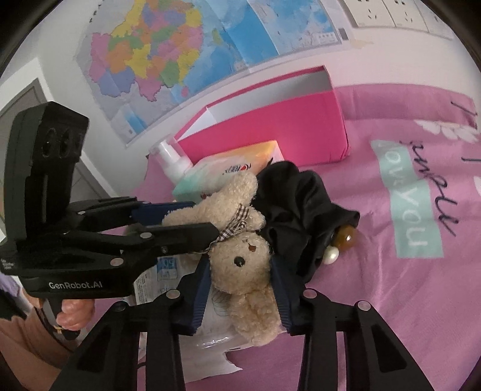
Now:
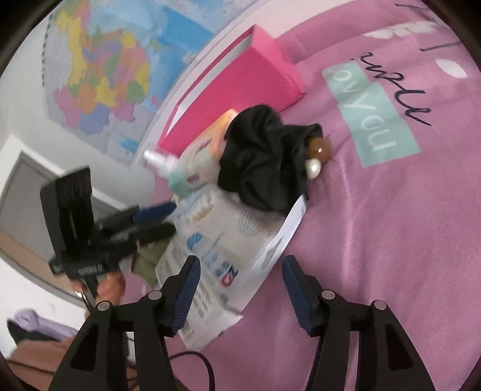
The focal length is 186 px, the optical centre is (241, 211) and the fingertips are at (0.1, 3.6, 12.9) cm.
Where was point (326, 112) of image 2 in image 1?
[375, 190]
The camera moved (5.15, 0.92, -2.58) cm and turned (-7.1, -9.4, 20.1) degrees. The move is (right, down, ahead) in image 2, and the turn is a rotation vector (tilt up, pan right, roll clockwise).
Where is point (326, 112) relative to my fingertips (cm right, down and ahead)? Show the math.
In image 1: (375, 190)
Lens distortion: too large to triangulate
Depth by eye: about 14.1 cm
Right of the camera: about 7.9 cm
Down from the camera: about -9.2 cm
From the fingertips = (right, down, depth) - fingertips = (7.9, -9.2, 14.1) - (0.1, 3.6, 12.9) = (7.8, -12.8, 1.2) cm
Is that point where the fingertips would close? no
